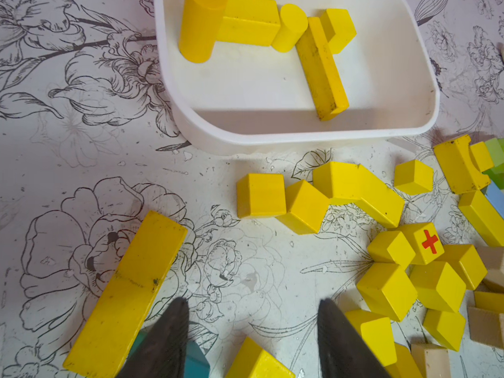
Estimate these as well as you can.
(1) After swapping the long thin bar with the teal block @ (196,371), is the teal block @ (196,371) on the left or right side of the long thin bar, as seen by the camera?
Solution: Right.
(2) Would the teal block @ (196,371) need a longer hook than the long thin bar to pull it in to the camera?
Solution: No.
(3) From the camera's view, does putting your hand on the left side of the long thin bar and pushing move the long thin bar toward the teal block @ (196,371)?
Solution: No.
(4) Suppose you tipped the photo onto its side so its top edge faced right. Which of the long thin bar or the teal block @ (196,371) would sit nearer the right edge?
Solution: The long thin bar.
